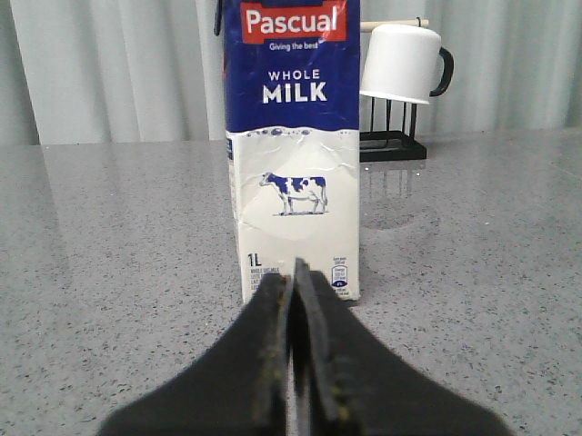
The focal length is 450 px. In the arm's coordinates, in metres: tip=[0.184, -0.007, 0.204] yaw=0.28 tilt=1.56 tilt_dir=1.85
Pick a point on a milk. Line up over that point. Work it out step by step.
Milk: at (292, 52)
Going straight down, the gripper lands: below the image
Offset right in the image ≈ 0.003 m
Offset up in the image ≈ 0.155 m
Image right, in the arm's axes = (cos(yaw), sin(yaw)) = (cos(0.28), sin(0.28)) = (0.961, 0.276)
Image up, in the arm's axes = (-sin(yaw), cos(yaw)) = (-0.276, 0.961)
Move = offset right × image right + offset up × image up = 0.003 × (0.961, 0.276) + 0.155 × (-0.276, 0.961) = (-0.040, 0.150) m
Target = tip + move = (0.184, -0.007) + (-0.040, 0.150) = (0.144, 0.143) m
Distance to move = √((-0.040)² + 0.150²) = 0.155 m
Lined up before moving (within 0.02 m)? 0.155 ≥ 0.02, so no
